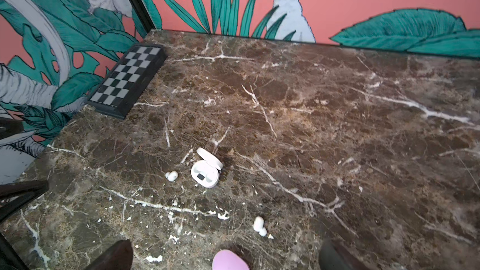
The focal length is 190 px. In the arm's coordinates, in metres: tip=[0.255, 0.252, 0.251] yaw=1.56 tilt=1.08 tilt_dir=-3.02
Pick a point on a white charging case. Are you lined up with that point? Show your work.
White charging case: pixel (205, 170)
Spot straight below the gripper: (261, 269)
Offset right in the image ≈ -0.088 m
Offset up in the image ≈ 0.154 m
Image right, in the arm's axes = (cos(yaw), sin(yaw)) = (cos(1.56), sin(1.56)) = (0.011, 1.000)
Image up, in the arm's axes = (-sin(yaw), cos(yaw)) = (-1.000, 0.011)
Move = offset right · image right + offset up · image up = -0.088 · (0.011, 1.000) + 0.154 · (-1.000, 0.011) = (-0.155, -0.086) m
Target = tip + move = (0.255, 0.252) + (-0.155, -0.086) = (0.100, 0.166) m
Length of the move = √((-0.155)² + (-0.086)²) = 0.177 m
Lined up (within 0.02 m)? 0.177 ≥ 0.02, so no
